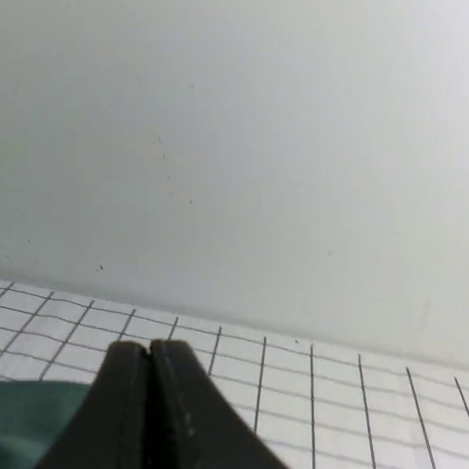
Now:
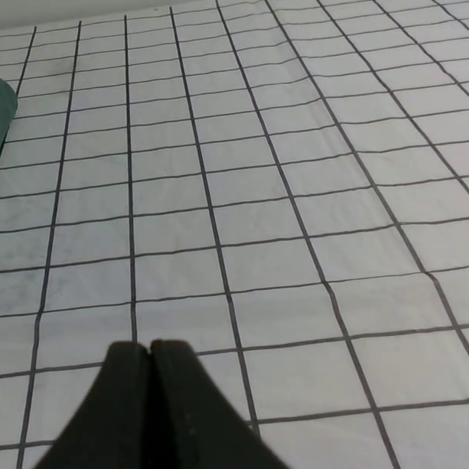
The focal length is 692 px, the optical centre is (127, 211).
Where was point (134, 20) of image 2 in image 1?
[273, 348]
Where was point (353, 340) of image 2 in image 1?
out of view
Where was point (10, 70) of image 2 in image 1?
hidden
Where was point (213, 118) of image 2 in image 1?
out of view
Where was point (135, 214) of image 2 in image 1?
out of view
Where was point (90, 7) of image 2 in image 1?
[234, 314]
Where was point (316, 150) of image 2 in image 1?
out of view
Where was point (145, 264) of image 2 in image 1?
out of view
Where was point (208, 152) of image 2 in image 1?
out of view
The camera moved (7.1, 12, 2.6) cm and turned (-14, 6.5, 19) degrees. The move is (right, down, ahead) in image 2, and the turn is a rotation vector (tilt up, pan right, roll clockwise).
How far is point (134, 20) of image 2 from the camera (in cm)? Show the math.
In image 1: (273, 348)
Lens distortion: small
With the camera's turn undone = (273, 348) rotated by (14, -6.5, -19) degrees = (200, 139)
Disparity in y = 139 − 20 = 119 px
Pixels from centre = 139 − 211 = -72 px
Depth = (focal length × move down − pixels from centre × move ahead) ÷ disparity = (692 × 12 − (-72) × 2.6) ÷ 119 = (8304 − (-187.2)) ÷ 119 = 8491.2 ÷ 119 = 71.4 cm
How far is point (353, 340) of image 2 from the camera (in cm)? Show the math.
In image 1: out of view, so can't triangulate
Depth ≈ 31.2 cm
